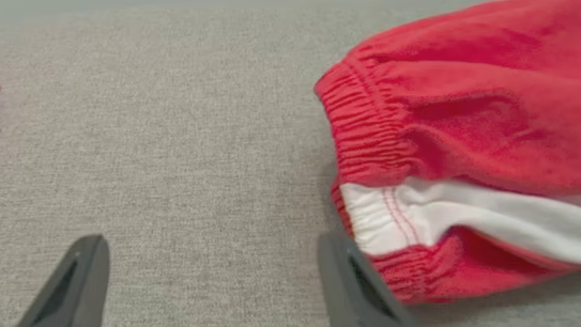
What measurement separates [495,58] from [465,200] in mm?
65

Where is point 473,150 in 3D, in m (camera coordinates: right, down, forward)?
(0.053, -0.004, 0.163)

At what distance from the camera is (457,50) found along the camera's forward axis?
19.3cm

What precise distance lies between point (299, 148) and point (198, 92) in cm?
7.8

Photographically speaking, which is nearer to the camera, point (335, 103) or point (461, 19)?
point (335, 103)

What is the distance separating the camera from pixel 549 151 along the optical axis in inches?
6.42

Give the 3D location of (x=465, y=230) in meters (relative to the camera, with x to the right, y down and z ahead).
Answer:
(0.052, 0.020, 0.164)

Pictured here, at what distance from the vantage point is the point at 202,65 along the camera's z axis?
0.32 meters

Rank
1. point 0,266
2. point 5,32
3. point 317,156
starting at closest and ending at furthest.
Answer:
point 0,266
point 317,156
point 5,32

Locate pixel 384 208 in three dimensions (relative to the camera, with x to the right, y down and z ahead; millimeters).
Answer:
(27, 14, 159)

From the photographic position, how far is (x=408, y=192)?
0.535ft

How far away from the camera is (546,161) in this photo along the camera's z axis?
16.3cm

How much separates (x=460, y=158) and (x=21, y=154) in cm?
20.5

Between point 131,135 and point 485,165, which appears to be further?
point 131,135

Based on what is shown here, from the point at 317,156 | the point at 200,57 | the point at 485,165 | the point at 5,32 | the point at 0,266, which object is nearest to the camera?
the point at 485,165

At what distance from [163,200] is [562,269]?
0.482ft

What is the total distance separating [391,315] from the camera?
0.08m

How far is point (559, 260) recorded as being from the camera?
16.5cm

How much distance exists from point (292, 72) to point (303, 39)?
0.05m

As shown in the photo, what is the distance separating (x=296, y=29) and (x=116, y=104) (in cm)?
13.7

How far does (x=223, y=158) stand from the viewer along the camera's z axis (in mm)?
241

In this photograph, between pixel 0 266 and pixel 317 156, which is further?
pixel 317 156

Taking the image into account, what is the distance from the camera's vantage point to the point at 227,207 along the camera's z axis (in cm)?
21.5
